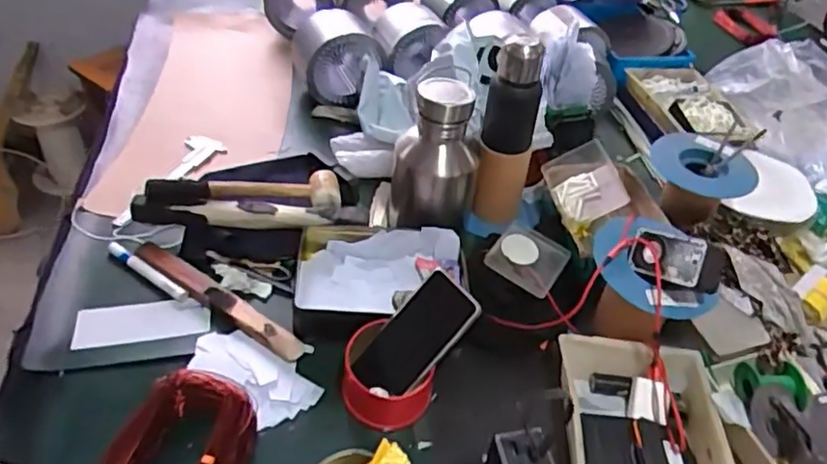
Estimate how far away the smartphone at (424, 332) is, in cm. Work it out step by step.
Opposite edges: (463, 288), (369, 389)
Real span parallel to the image plane ≈ 15.5 cm
Apparent span = √((463 - 369)² + (389 - 288)²) = 138 px
Focal length ≈ 610 px
Depth = focal length · real span / apparent span = 610 · 15.5 / 138 = 68.5 cm
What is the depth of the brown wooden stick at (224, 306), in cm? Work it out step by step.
Opposite edges: (139, 245), (303, 356)
Real span parallel to the image plane ≈ 25.3 cm
Apparent span = √((303 - 139)² + (356 - 245)²) = 198 px
Depth = focal length · real span / apparent span = 610 · 25.3 / 198 = 77.9 cm
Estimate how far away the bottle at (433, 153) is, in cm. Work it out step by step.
Opposite edges: (444, 77), (426, 227)
Real span parallel to the image plane ≈ 21.4 cm
Apparent span = √((444 - 426)² + (227 - 77)²) = 151 px
Depth = focal length · real span / apparent span = 610 · 21.4 / 151 = 86.5 cm
